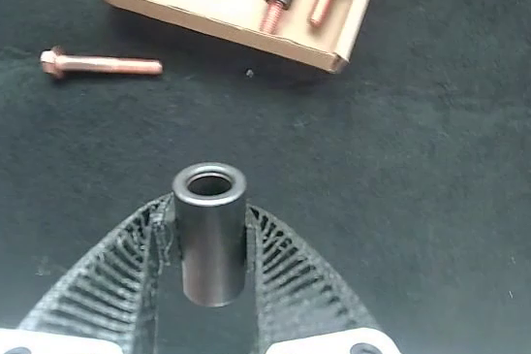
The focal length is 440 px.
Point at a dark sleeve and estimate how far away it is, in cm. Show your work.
Pixel: (210, 249)
Opposite edges: (209, 162), (209, 306)
Size in the image = 306 - 162 = 144 px
Real size ≈ 4.2 cm
Depth = focal length * real size / size in the image = 440 * 4.2 / 144 = 12.8 cm
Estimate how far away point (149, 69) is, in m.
0.29
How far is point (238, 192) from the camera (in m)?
0.11
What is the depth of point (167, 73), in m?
0.30
